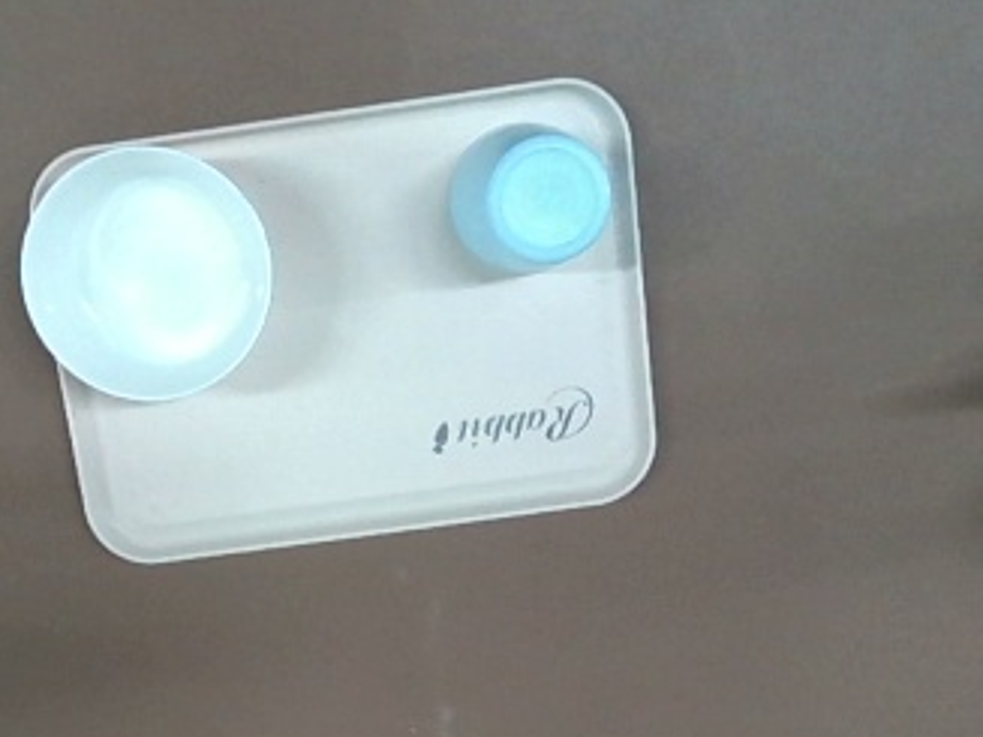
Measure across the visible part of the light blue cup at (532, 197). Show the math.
Physical size ≈ 6.2 cm
Edge pixels: (532, 127), (532, 269)
Size in the image = 269 − 127 = 142 px
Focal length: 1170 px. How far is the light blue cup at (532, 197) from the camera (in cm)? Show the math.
Distance = focal length × physical size / size in the image = 1170 × 6.2 / 142 = 51.1 cm
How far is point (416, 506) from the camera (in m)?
0.633
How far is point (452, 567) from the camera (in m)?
0.642
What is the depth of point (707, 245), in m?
0.604
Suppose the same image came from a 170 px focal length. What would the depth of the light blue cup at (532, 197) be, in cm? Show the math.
Distance = focal length × physical size / size in the image = 170 × 6.2 / 142 = 7.4 cm
